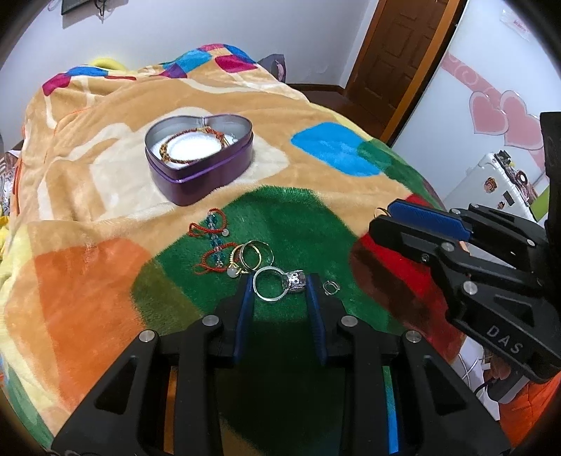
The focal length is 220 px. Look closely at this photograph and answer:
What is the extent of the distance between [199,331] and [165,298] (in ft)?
0.18

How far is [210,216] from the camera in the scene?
5.80 inches

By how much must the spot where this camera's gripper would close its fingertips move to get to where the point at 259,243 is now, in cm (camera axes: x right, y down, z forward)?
(-1.4, -2.3, 1.3)

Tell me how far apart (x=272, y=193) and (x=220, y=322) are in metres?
0.11

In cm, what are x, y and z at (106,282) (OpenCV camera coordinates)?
(-11.0, 3.6, 9.9)

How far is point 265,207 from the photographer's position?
157 millimetres

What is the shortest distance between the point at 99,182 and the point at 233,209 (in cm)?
14.1

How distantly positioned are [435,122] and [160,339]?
1.22 metres

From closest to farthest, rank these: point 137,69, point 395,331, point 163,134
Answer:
point 395,331 → point 163,134 → point 137,69

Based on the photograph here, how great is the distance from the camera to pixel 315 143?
0.735ft

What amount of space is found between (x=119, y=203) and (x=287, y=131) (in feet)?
0.62

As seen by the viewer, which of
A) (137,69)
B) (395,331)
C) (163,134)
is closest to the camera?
(395,331)

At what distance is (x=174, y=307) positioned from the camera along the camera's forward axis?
0.352 feet

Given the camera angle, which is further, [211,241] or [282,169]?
[282,169]

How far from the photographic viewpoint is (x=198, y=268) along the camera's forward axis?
4.96 inches

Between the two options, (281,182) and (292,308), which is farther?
(281,182)

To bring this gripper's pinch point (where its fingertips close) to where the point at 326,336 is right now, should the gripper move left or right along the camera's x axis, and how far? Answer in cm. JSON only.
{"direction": "right", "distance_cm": 1.7}

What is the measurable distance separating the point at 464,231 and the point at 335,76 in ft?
7.35

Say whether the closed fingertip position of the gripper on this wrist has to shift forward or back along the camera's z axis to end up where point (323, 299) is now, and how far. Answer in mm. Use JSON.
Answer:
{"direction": "back", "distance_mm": 35}

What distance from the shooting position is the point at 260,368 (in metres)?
0.10

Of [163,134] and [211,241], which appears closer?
[211,241]

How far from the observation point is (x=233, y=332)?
7.4cm

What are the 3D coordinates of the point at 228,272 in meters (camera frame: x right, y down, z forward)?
(-0.032, 0.028, 0.128)

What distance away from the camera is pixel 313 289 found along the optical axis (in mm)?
103

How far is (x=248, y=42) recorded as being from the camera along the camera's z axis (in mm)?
1074

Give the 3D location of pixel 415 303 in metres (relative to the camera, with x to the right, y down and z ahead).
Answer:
(0.101, 0.058, 0.132)

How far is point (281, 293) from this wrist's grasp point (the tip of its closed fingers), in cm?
0.7
